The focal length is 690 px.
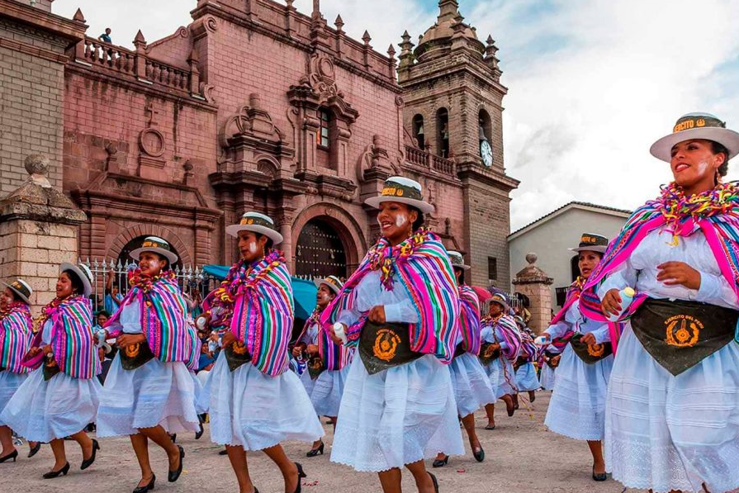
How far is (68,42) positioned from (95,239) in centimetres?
451

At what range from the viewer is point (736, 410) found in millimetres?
3106

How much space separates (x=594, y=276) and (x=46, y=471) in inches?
227

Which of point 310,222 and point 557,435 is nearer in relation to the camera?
point 557,435

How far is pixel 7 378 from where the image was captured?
7617mm

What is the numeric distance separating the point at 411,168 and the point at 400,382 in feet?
72.0

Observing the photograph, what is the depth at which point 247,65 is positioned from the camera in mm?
20325

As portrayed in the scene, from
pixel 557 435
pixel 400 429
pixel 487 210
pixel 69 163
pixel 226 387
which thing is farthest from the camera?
pixel 487 210

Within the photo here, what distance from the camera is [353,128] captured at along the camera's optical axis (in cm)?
2382

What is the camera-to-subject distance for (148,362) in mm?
5956

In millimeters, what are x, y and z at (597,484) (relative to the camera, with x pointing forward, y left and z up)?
(5673, -1872, -1953)

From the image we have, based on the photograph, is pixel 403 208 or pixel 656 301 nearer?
pixel 656 301

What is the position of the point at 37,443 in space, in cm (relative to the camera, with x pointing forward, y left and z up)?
(765, 365, -216)

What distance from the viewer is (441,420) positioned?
4376 millimetres

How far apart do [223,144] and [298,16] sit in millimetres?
5561

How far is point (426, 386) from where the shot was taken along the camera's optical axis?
14.1 feet

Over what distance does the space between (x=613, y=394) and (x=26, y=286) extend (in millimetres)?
6603

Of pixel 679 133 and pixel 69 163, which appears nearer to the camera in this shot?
pixel 679 133

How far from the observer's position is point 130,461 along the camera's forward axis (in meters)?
7.26

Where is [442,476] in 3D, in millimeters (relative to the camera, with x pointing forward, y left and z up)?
(6128, -644, -2041)

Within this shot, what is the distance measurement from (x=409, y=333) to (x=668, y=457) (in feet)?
5.40

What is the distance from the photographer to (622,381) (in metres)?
3.33

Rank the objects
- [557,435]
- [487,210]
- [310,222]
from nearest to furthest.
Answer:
[557,435] < [310,222] < [487,210]
